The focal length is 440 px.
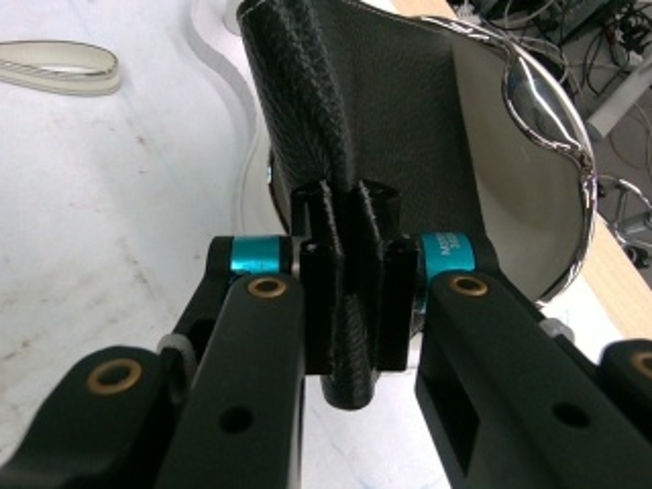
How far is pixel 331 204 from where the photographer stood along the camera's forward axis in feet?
0.343

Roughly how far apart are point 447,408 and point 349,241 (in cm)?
4.3

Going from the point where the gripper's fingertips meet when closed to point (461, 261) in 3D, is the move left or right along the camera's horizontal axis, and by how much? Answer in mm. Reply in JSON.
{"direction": "right", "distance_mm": 24}

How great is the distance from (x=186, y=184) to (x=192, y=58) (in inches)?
3.18

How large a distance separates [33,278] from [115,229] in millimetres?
41

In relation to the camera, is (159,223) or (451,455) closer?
(451,455)

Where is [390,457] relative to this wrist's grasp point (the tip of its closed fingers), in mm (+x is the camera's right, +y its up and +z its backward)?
(28, -100, -109)

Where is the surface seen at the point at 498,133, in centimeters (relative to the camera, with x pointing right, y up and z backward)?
(6.8, 4.4, -17.9)

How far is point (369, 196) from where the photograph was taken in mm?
101

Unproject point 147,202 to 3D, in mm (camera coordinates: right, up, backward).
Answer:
(-90, 21, -218)

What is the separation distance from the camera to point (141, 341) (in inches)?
7.80

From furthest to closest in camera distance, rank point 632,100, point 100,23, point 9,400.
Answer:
point 632,100
point 100,23
point 9,400

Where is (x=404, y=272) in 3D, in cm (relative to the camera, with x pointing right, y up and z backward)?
(1.6, -0.5, -8.9)

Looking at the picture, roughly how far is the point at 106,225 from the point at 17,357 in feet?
0.225

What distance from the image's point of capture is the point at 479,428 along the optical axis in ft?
0.205

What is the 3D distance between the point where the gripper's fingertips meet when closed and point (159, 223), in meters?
0.137

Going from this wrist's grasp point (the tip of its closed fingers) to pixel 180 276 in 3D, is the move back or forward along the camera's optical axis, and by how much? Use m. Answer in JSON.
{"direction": "forward", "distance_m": 0.100}

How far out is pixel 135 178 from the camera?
0.220m

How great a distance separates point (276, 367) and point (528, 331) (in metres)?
0.038

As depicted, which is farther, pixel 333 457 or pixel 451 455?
pixel 333 457

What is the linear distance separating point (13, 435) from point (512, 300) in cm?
19.6

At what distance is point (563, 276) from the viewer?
16.6 cm

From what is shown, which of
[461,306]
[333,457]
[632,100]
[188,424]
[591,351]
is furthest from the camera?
[632,100]

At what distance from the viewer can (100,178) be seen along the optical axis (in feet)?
0.703

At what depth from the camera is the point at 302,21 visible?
9.8cm

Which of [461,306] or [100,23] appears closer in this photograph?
[461,306]

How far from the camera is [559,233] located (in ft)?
0.567
